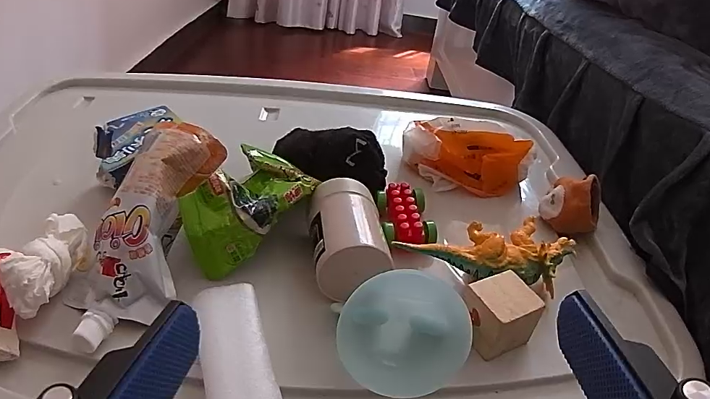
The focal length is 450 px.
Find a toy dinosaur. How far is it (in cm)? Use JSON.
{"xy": [501, 251], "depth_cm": 27.3}
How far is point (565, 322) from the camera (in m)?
0.102
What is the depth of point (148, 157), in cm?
25.7
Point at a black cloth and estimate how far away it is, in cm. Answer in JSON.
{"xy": [334, 152], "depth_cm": 34.5}
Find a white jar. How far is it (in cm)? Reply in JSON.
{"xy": [348, 237], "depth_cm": 25.5}
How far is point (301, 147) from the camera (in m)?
0.350
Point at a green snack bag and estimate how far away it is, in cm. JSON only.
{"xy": [238, 220], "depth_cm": 25.5}
